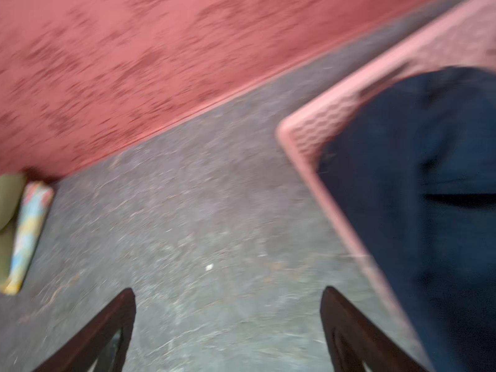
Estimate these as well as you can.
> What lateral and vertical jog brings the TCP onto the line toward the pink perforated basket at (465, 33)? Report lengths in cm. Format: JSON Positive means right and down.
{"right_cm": 23.8, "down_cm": -11.9}
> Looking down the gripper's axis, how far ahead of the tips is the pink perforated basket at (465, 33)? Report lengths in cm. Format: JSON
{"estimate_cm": 18.6}
